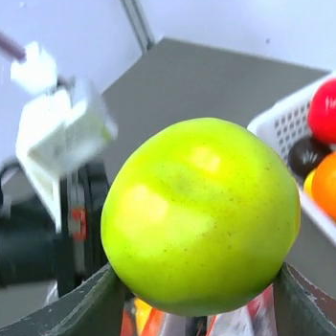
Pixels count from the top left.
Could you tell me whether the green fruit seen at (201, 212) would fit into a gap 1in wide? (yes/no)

no

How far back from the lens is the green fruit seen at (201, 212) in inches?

~4.5in

